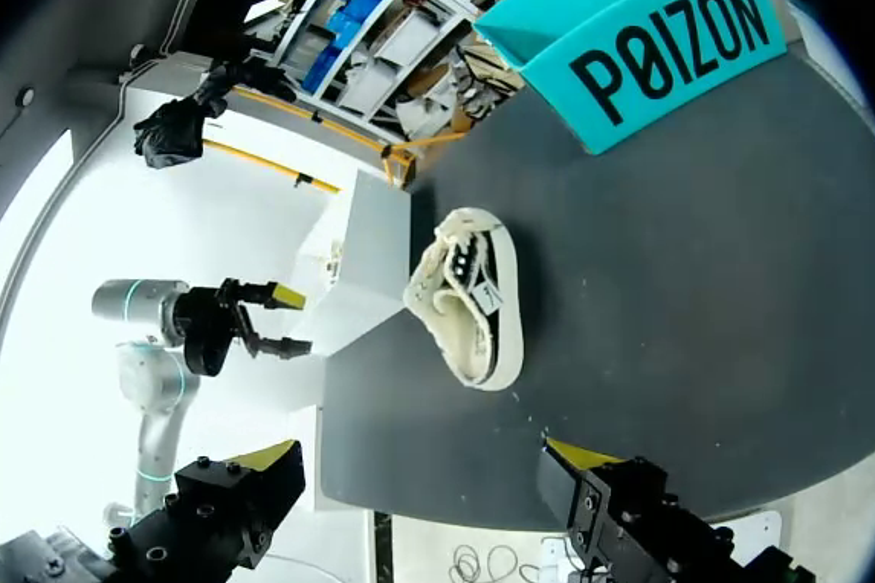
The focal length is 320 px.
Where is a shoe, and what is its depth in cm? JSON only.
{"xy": [471, 299], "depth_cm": 33.7}
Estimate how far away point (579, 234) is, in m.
0.324
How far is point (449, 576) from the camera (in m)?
1.188
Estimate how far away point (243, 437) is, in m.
1.288
